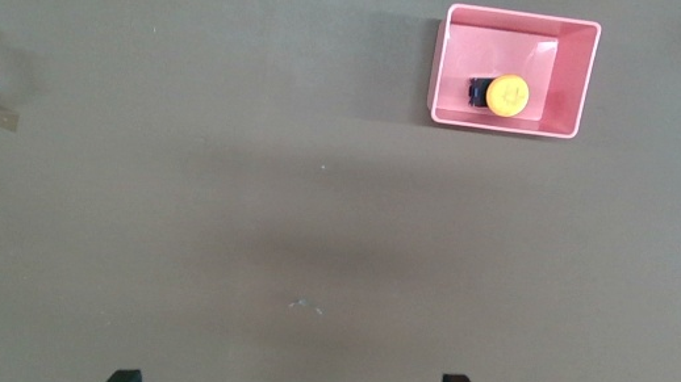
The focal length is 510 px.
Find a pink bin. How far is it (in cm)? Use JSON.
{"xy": [483, 41], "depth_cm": 53.8}
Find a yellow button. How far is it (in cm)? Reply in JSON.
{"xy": [506, 95], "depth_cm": 47.3}
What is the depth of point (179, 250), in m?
0.596
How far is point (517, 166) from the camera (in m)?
0.572
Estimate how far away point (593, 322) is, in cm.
62.1
